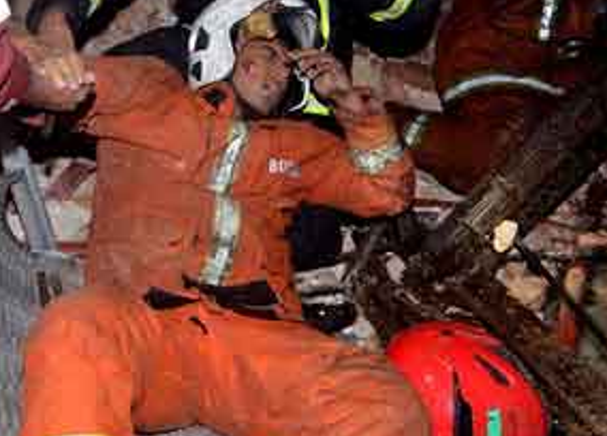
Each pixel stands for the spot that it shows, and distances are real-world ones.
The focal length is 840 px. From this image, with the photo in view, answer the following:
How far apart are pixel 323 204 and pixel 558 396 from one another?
127cm

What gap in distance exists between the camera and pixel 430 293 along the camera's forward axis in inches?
147

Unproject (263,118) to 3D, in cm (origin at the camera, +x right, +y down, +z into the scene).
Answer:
(-18, -44, 366)

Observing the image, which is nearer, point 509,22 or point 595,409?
point 595,409

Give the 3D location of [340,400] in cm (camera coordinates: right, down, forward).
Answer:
(12, 59, 279)

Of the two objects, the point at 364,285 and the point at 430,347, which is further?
the point at 364,285

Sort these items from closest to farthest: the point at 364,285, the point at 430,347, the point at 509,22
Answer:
the point at 430,347
the point at 364,285
the point at 509,22

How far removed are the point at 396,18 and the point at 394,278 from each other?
1311mm

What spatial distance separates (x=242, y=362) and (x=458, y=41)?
265 centimetres

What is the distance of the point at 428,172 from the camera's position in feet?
15.7

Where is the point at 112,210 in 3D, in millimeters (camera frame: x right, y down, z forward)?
(-802, -33, 3483)

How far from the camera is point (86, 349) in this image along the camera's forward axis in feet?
8.75

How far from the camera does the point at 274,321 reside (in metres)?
3.18

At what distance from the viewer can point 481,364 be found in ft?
10.2

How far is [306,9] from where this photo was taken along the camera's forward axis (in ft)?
12.5

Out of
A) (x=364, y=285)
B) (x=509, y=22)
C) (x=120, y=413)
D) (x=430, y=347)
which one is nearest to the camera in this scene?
(x=120, y=413)

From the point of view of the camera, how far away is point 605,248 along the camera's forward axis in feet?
15.0

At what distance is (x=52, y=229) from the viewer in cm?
418

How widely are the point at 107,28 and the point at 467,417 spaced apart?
310 cm

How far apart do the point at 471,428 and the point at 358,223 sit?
164 cm

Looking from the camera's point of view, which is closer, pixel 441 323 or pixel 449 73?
pixel 441 323

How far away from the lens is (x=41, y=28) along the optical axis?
12.3ft

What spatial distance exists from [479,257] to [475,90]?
4.28 feet
